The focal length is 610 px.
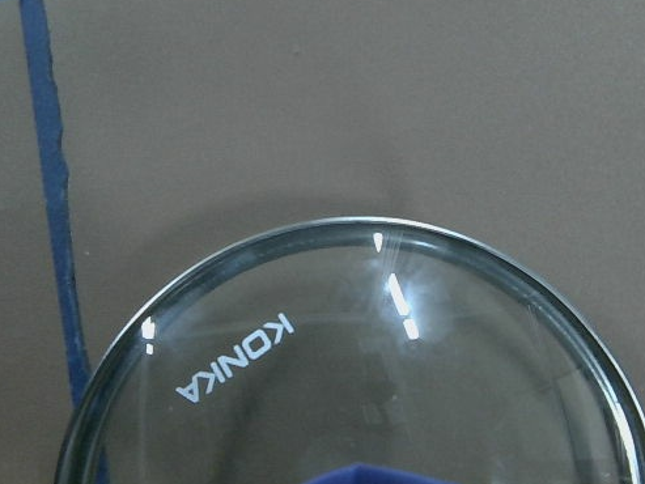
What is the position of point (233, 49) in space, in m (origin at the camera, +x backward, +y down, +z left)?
(-0.213, -0.068, 0.031)

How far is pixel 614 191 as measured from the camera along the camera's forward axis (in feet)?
0.661

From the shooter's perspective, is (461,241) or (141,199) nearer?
(461,241)

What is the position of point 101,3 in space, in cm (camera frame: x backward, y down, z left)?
(-21.7, -8.6, 7.9)

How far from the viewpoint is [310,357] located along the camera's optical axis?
203 mm

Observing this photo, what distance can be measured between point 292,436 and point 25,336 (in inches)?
3.92

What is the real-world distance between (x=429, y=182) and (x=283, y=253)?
0.055m

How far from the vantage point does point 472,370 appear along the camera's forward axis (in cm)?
19.8

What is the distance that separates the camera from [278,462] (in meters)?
0.206

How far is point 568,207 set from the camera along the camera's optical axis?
0.202 m

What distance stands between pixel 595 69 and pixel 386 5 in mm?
74

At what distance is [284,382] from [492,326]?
71 mm

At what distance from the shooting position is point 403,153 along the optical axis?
20.7 centimetres

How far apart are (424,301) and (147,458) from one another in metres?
0.106

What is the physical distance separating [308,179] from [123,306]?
0.078 metres

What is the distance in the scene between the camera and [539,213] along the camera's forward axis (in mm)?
203

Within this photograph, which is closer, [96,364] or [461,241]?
[461,241]

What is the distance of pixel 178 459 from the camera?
0.675 ft

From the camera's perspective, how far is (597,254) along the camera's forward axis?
7.93 inches

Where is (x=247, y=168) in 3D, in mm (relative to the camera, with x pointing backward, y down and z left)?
(-211, -26, 26)
